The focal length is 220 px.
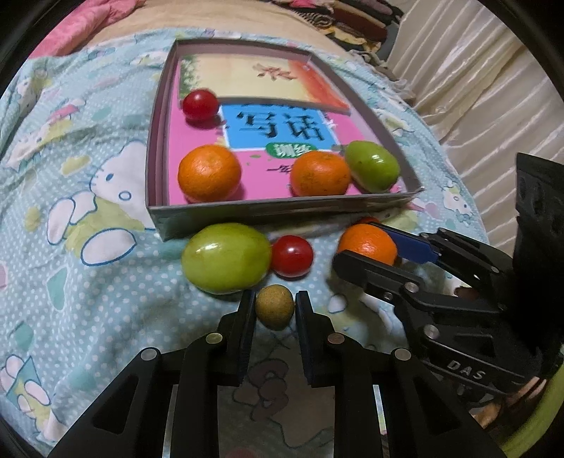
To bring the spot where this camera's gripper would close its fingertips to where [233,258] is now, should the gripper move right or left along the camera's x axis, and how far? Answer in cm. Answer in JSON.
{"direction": "left", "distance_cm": 2.1}

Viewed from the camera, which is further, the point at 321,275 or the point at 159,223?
the point at 321,275

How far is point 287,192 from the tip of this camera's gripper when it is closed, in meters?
0.075

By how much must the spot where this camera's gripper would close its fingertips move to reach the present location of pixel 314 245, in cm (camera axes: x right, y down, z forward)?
(2.7, -3.2, 2.2)

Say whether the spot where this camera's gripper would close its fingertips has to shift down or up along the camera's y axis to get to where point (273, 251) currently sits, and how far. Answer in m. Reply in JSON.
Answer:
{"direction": "up", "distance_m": 0.029}

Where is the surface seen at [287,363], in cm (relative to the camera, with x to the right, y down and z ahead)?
(0.6, 7.2, 11.4)

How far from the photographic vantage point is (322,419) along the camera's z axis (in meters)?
0.106

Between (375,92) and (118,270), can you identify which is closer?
(118,270)

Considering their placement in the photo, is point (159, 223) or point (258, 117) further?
point (258, 117)

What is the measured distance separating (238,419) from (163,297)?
0.082 m

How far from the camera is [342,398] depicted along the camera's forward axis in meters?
0.050

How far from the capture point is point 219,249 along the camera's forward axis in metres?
0.103

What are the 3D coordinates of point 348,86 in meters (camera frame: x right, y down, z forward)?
(0.095, -0.209, 0.228)

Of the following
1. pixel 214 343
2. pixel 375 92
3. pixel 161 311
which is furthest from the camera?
pixel 375 92

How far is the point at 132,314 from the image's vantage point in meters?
0.087

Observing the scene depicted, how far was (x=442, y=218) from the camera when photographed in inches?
9.55

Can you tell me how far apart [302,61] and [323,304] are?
1.186 feet

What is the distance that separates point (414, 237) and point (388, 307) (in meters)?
0.064

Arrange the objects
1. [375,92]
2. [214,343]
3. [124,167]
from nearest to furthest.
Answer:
[214,343] < [124,167] < [375,92]

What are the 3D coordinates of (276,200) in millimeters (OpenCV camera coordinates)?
(-1, -21, 114)

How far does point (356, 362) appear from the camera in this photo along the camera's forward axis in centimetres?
6.3

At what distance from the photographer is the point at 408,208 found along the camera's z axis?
0.619 ft

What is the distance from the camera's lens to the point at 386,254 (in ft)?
0.401

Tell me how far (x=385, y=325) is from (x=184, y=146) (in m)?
0.211

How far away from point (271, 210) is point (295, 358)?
0.089 m

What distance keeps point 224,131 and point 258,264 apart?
119 millimetres

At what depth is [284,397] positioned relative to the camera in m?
0.106
